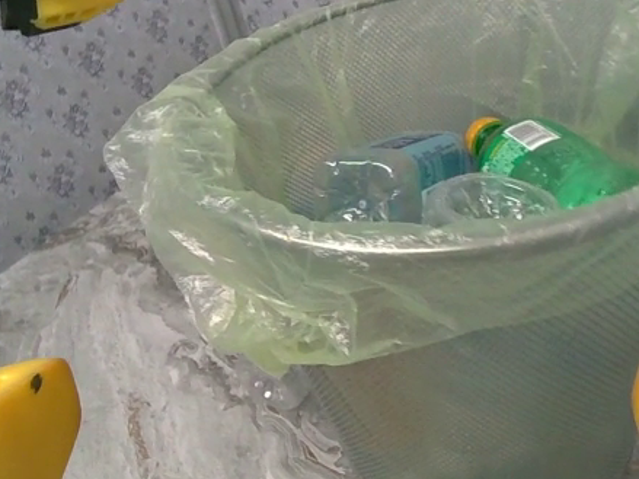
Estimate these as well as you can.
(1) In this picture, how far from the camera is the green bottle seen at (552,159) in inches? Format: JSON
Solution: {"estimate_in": 11.1}
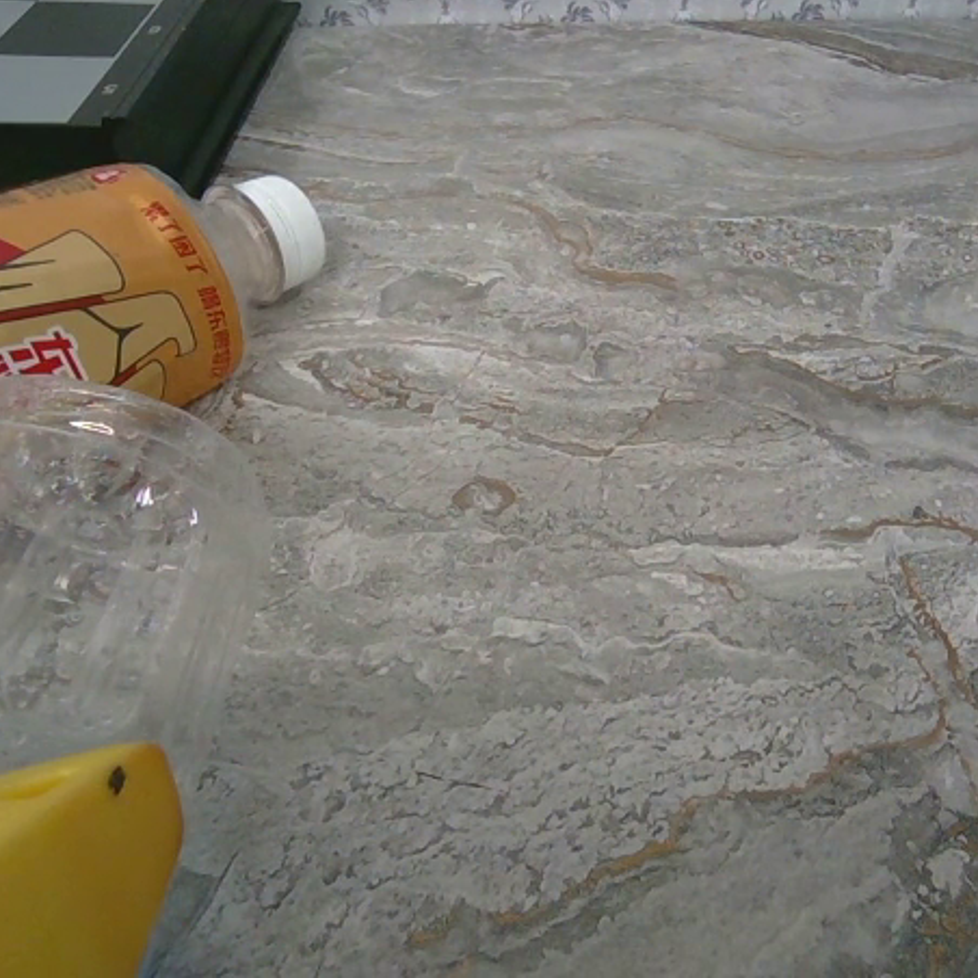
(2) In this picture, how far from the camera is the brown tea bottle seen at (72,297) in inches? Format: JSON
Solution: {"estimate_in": 6.7}
